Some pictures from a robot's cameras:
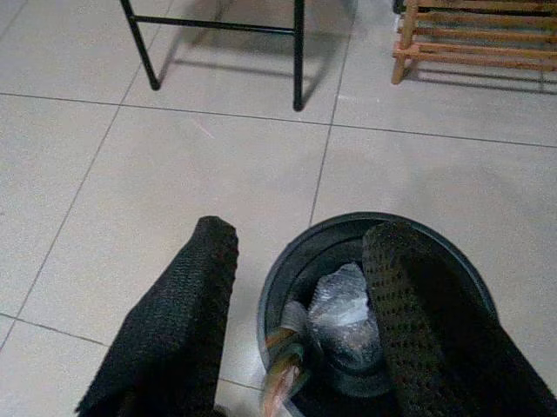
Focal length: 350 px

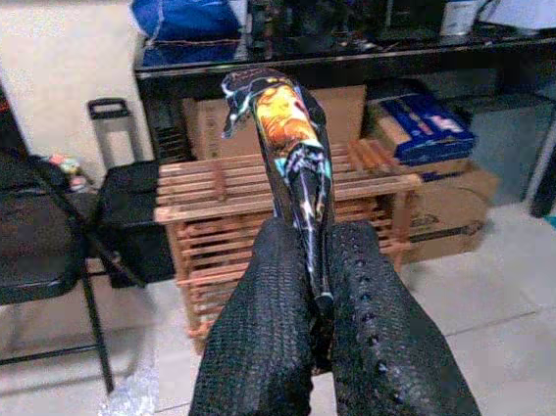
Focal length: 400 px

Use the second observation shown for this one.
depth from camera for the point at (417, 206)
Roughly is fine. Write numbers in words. one hundred eighteen centimetres
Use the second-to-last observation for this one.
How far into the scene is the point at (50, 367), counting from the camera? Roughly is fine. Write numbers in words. seventy centimetres
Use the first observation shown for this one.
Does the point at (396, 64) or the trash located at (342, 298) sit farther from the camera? the point at (396, 64)
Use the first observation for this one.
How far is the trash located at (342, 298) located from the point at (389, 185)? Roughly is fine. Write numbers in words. twenty-seven centimetres
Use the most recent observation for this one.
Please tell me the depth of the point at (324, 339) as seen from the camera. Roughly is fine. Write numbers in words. eight centimetres
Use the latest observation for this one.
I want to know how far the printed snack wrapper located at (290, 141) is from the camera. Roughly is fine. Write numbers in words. eleven centimetres
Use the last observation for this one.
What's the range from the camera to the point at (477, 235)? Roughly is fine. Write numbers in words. one hundred twenty-nine centimetres
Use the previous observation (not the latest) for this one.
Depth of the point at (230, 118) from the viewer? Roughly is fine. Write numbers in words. eighty-six centimetres
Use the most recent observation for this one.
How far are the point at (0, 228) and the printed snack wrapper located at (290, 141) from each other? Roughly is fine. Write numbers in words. one hundred ten centimetres
